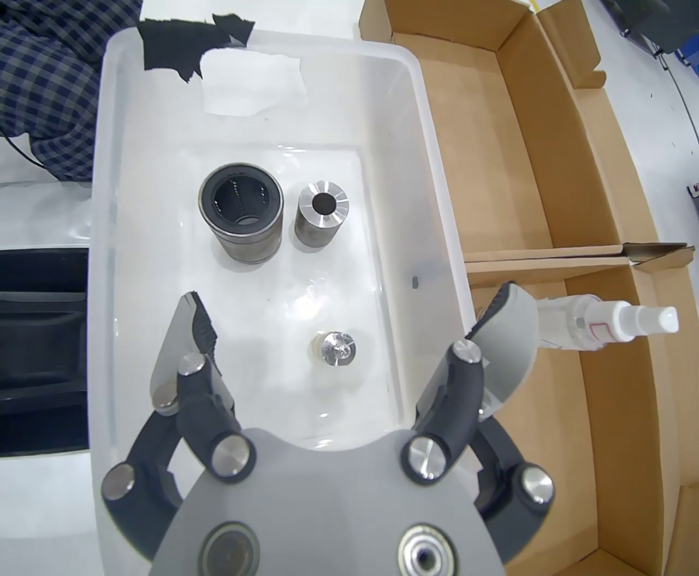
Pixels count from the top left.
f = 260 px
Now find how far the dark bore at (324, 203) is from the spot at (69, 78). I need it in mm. 421
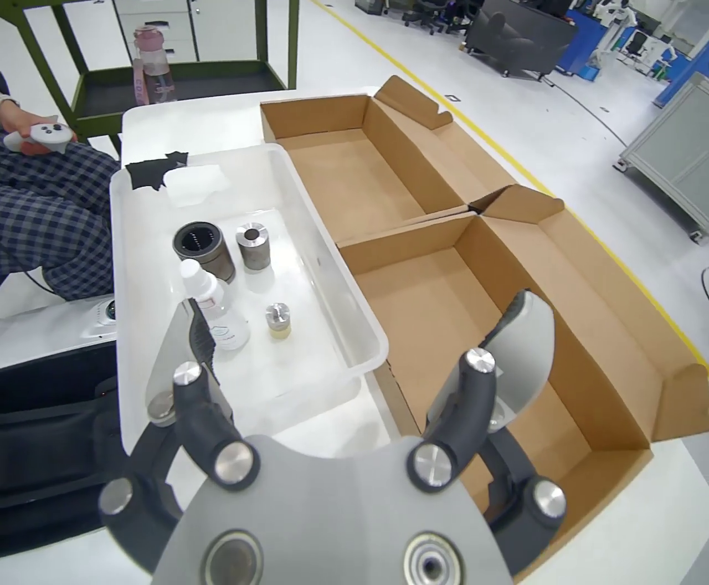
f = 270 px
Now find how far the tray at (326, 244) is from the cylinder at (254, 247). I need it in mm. 99
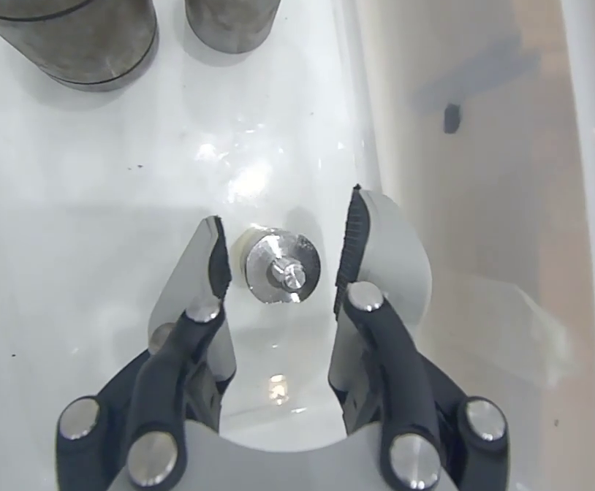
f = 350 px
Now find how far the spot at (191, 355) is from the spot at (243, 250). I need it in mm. 77
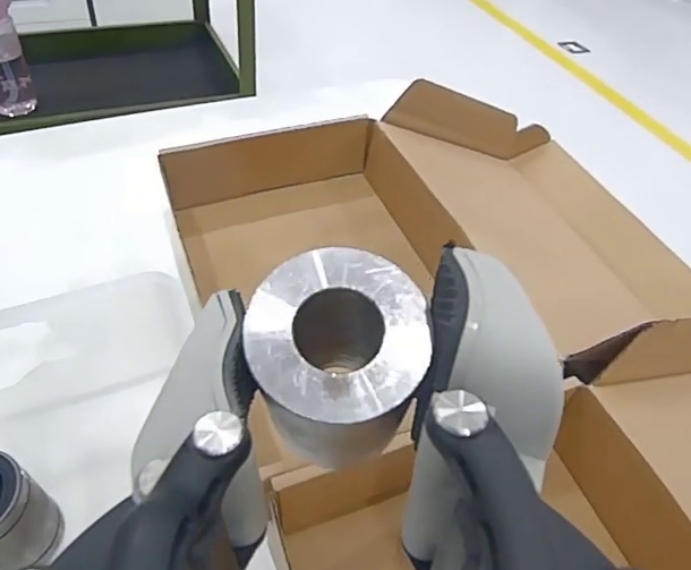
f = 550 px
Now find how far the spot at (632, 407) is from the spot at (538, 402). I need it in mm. 300
